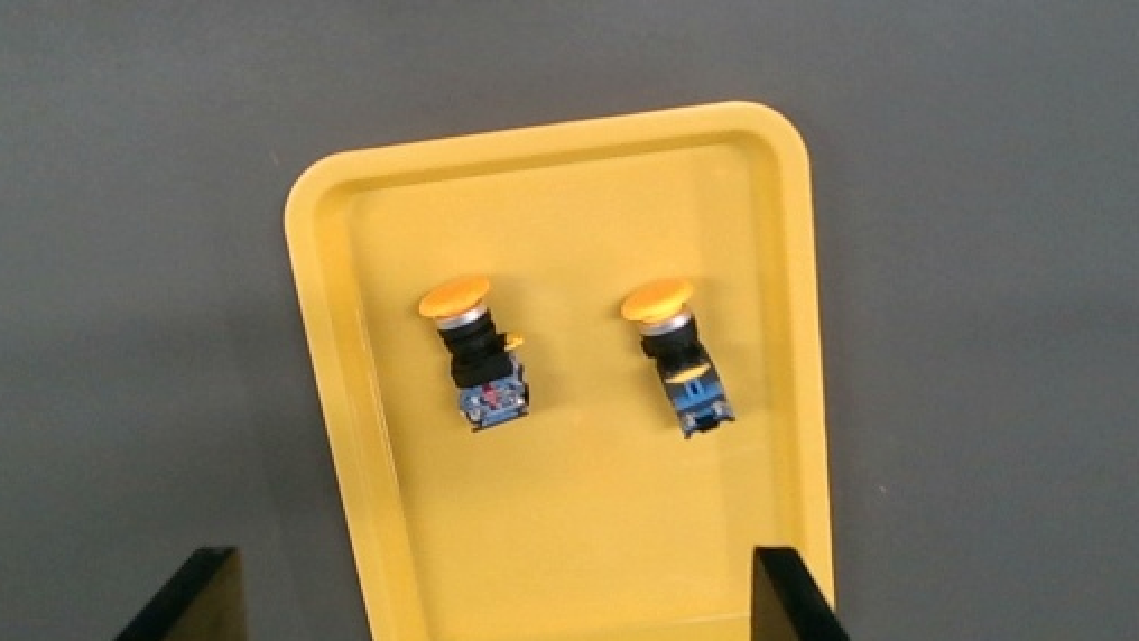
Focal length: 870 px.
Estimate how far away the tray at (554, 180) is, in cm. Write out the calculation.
True size ≈ 26.8 cm
Edge pixels: (330, 444), (824, 381)
Size in pixels = √((824 - 330)² + (444 - 381)²) = 498 px
Distance = focal length × true size / size in pixels = 870 × 26.8 / 498 = 46.8 cm
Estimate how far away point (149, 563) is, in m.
0.52
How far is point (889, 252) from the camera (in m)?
0.48
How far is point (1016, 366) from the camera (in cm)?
49.1
